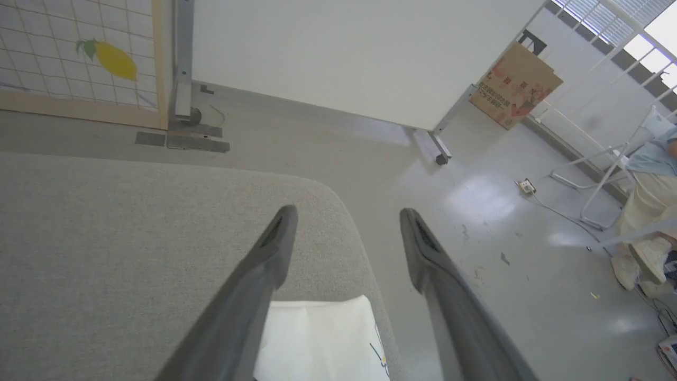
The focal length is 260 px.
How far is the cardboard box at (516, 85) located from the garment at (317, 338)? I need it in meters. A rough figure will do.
2.42 m
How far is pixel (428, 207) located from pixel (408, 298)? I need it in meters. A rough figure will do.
0.43 m
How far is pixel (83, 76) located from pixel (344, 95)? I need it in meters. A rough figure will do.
0.80 m
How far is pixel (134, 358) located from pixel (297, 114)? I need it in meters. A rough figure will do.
1.04 m
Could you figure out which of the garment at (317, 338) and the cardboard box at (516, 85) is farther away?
The cardboard box
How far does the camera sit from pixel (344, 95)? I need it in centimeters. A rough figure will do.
106 cm
